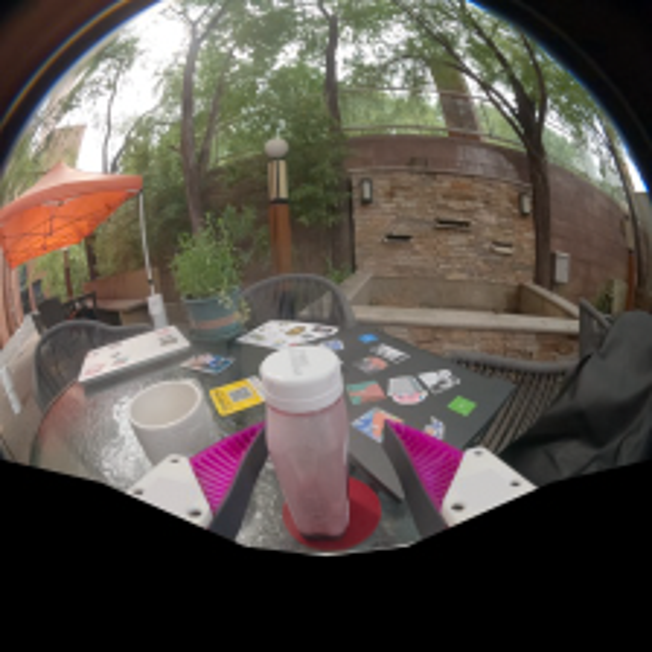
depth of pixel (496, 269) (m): 2.75
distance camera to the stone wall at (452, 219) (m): 2.71
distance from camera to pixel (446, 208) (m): 2.68
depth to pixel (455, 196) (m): 2.59
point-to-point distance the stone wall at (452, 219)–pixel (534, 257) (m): 1.36
